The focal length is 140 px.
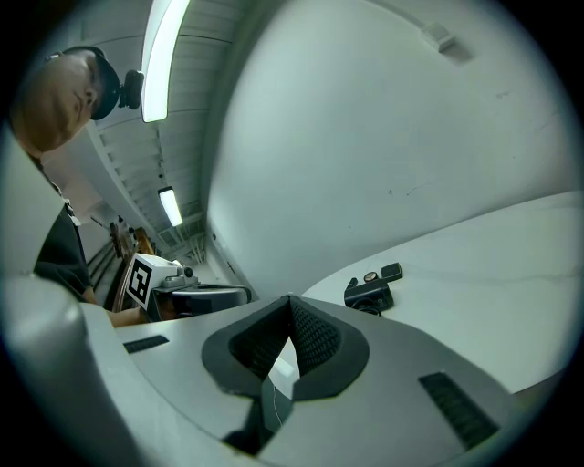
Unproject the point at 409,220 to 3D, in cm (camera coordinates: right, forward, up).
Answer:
(47.2, 45.2, 4.4)

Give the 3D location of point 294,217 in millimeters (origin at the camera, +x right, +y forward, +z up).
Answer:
(18, 892, 90)

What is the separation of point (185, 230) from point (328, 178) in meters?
3.539

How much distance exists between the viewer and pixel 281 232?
104.9 centimetres

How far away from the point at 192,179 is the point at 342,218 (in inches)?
92.58

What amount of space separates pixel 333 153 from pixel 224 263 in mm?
3374

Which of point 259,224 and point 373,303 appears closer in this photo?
point 373,303

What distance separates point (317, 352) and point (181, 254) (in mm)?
5162

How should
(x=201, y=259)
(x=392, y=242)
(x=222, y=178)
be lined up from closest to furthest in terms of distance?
(x=392, y=242) < (x=222, y=178) < (x=201, y=259)

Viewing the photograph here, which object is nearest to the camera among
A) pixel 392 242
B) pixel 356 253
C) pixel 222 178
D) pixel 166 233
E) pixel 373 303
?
pixel 373 303

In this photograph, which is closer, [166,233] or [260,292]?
[260,292]

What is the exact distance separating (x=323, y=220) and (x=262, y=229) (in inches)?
25.54

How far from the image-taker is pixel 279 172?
813 mm

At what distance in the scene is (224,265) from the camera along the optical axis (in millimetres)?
3187

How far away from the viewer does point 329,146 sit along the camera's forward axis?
54.9cm

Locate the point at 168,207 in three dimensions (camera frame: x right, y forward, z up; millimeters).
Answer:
(-1784, 1587, 346)

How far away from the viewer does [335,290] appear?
510 mm

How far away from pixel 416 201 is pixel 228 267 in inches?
133.01

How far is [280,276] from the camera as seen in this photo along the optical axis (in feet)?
4.497

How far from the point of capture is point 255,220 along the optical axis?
48.98 inches

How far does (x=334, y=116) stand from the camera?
1.537 ft

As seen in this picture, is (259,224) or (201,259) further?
(201,259)

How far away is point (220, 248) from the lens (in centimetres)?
276.0
